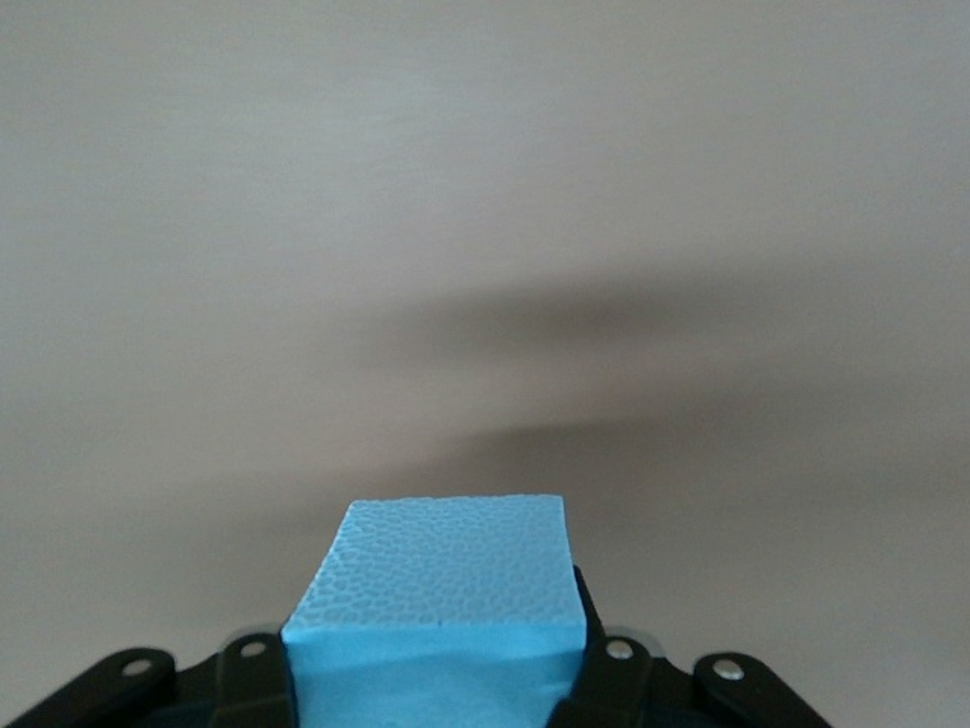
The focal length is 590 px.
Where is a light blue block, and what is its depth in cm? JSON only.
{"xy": [440, 615], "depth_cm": 11.3}
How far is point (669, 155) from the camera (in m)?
0.243
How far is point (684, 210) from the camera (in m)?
0.250
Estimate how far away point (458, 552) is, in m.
0.137
